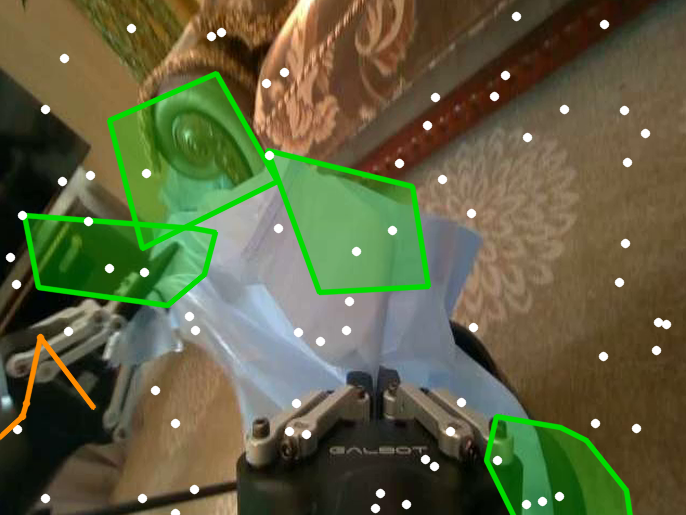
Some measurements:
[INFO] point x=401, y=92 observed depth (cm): 74
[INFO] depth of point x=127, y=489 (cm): 143
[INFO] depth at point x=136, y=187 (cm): 225
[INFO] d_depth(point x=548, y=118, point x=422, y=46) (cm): 11
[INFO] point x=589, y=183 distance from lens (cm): 66
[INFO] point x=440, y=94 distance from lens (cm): 82
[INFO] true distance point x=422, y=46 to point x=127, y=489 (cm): 163
